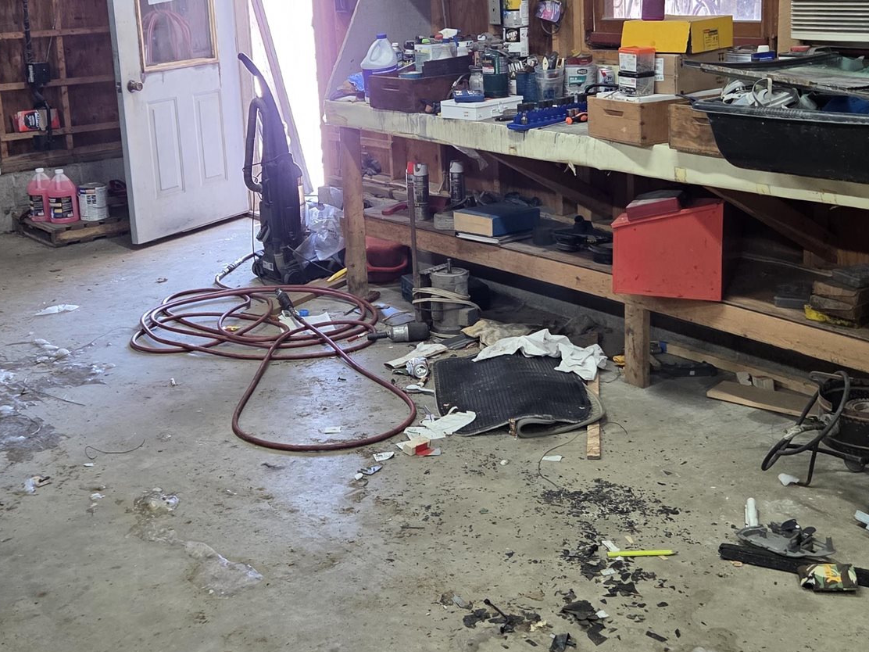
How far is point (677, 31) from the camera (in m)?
4.05
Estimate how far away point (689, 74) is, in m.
4.01
